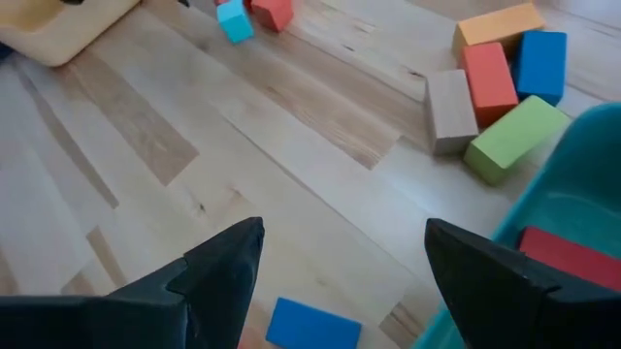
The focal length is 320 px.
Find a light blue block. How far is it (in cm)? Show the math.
Position in the image: (234, 19)
Edge pixels: (221, 27), (247, 16)
Apparent span = √((247 - 221)² + (27 - 16)²) = 28 px
Real span ≈ 3.2 cm
Distance from the camera = focal length × real span / apparent span = 320 × 3.2 / 28 = 36.6 cm
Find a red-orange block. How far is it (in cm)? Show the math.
Position in the image: (483, 63)
Edge pixels: (470, 88), (511, 76)
Apparent span = √((511 - 470)² + (88 - 76)²) = 43 px
Real span ≈ 3.1 cm
Distance from the camera = focal length × real span / apparent span = 320 × 3.1 / 43 = 23.1 cm
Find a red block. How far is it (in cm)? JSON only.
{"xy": [574, 258], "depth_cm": 19.0}
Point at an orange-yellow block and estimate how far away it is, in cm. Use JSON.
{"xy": [501, 25], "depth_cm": 25.7}
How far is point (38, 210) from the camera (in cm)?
33.8
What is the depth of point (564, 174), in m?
0.206
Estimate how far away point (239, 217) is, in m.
0.276
